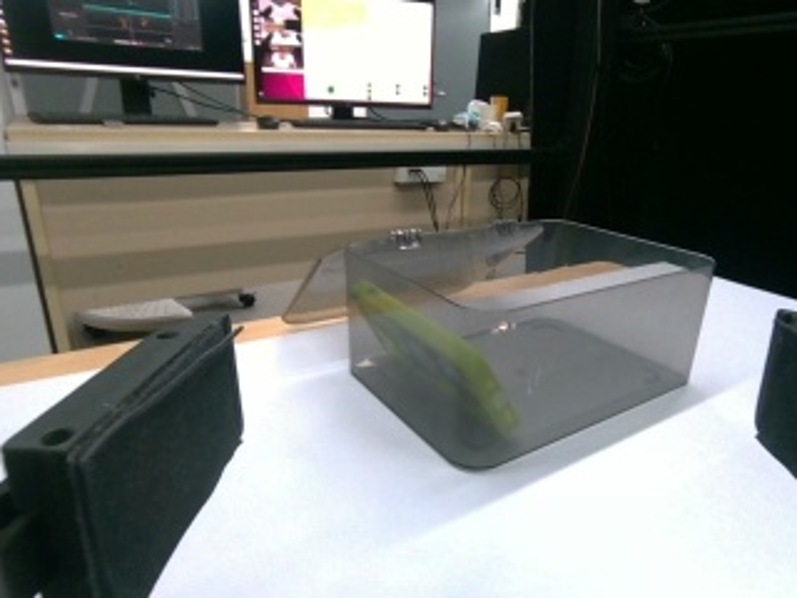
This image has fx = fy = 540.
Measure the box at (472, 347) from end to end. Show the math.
Real size ≈ 25.2 cm
Edges: (350, 357), (698, 330)
Size in the image = √((698 - 350)² + (357 - 330)²) = 349 px
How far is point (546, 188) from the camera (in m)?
1.636
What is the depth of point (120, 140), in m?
1.211
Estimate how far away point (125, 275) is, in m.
1.334
